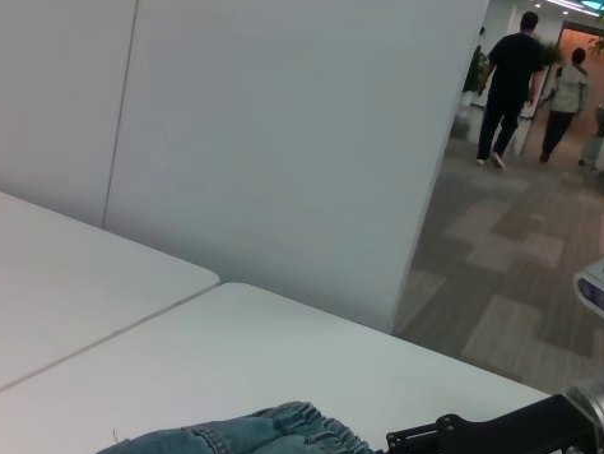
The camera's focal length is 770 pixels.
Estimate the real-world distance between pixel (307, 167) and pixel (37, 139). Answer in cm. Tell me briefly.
Between pixel (307, 167) and pixel (37, 139), the distance is 36.6 cm.
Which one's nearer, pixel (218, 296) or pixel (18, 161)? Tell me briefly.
Looking at pixel (218, 296) and pixel (18, 161), what sits nearer the lens is pixel (218, 296).
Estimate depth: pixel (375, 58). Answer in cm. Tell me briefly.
From where the picture was taken, pixel (375, 58) is about 84.8 cm away.
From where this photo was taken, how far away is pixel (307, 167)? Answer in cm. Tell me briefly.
Pixel (307, 167) sits 90.0 cm from the camera.
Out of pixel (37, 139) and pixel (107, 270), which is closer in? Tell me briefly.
Of pixel (37, 139) and pixel (107, 270), the camera is closer to pixel (107, 270).
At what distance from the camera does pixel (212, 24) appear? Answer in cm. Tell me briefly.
The distance between the lens and pixel (212, 24) is 90.2 cm.
